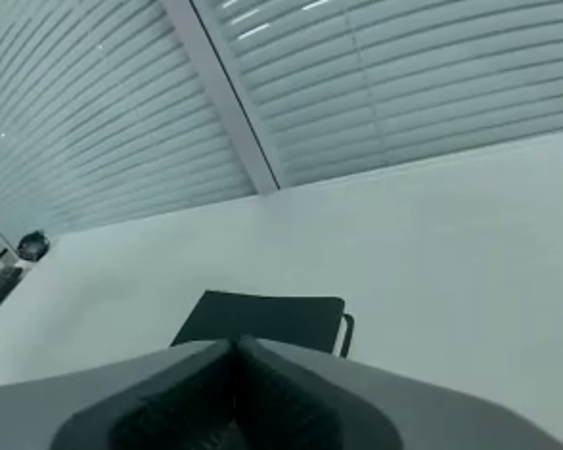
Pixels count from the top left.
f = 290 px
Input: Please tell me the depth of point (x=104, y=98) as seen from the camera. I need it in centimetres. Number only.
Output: 41
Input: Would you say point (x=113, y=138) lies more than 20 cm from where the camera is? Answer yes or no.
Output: yes
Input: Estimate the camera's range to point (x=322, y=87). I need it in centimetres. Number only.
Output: 36
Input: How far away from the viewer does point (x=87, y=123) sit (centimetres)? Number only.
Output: 45
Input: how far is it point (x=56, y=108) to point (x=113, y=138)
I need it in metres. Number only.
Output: 0.15
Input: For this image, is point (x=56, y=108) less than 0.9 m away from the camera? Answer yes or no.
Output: yes
